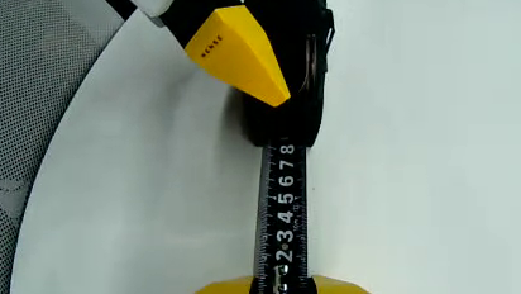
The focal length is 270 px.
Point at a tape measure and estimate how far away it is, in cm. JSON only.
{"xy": [281, 259], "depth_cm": 11.6}
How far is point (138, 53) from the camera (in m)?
0.238
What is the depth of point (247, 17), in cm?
10.4
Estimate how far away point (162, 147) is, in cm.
17.4
